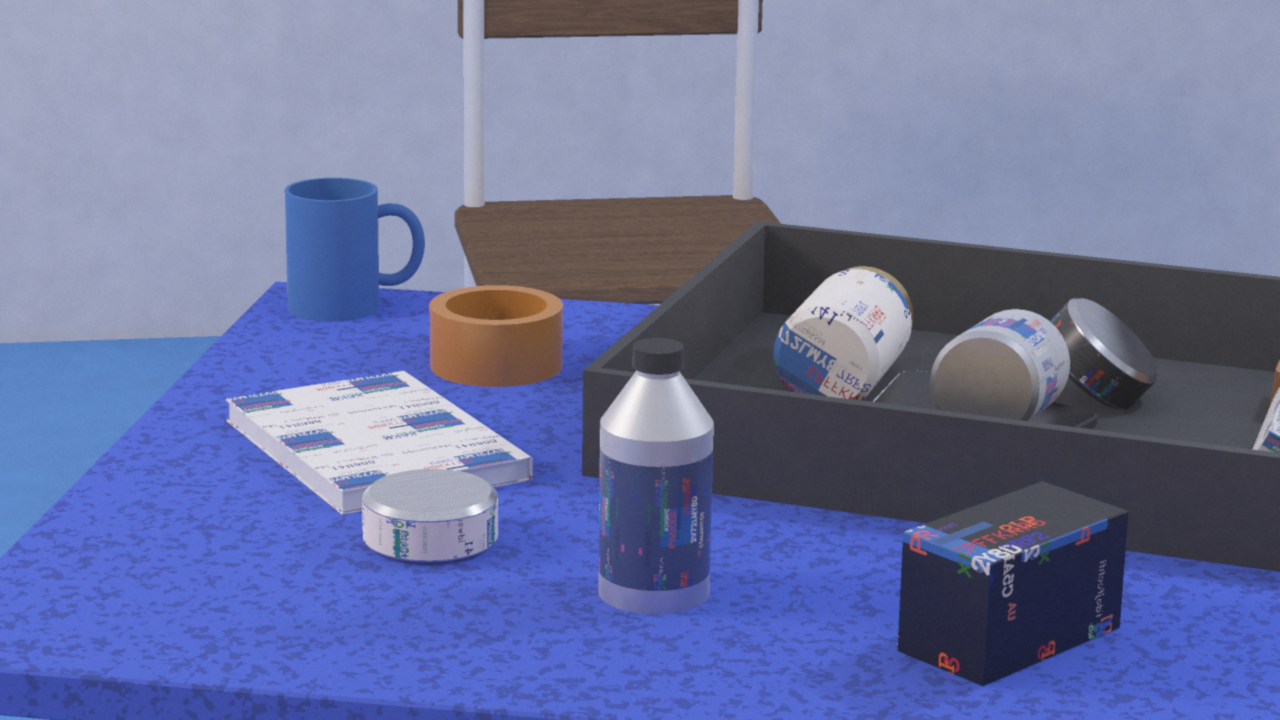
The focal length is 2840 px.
Prompt: Can you tell how far the book @ x=371, y=435 is from the camera in metres? Number only.
Response: 1.93

Prompt: Which is more close to camera, the mug @ x=340, y=248 or the can @ x=430, y=516?
Response: can

Prompt: How far away from the viewer does pixel x=336, y=166 sit in metres? Number only.
Response: 4.80

